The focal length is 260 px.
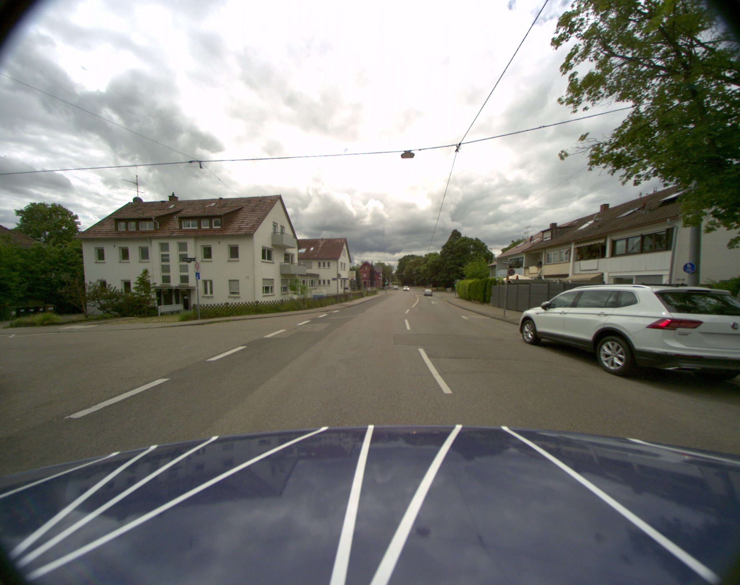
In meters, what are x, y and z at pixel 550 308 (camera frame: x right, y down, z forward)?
(4.52, 0.34, 6.55)

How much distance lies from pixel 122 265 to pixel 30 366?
71.6 feet

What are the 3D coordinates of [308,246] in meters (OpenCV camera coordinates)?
(-11.76, -9.08, 48.51)

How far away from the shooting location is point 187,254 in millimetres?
22442

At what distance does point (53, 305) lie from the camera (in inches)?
966

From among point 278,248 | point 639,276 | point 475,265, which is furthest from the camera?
point 475,265

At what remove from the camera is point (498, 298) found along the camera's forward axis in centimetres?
2210

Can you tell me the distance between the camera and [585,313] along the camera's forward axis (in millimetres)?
5390

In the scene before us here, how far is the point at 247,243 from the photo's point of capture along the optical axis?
864 inches

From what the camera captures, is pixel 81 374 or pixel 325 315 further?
pixel 325 315

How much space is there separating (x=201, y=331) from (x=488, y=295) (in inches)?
901

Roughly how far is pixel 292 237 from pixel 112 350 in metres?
22.2

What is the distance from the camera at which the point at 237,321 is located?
1482cm

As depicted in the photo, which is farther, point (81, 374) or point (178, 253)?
point (178, 253)

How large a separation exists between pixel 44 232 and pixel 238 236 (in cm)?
4695

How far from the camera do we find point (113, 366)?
6756 mm

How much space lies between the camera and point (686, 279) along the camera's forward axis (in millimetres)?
14528

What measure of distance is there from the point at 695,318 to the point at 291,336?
9.85 meters

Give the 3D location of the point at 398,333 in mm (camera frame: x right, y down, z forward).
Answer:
(903, 1270, 8619)

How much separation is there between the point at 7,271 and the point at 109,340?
21.9 m

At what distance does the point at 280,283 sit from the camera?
86.7 ft

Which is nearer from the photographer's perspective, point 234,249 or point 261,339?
point 261,339

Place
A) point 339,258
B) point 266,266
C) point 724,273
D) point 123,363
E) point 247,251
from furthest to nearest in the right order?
point 339,258
point 266,266
point 247,251
point 724,273
point 123,363
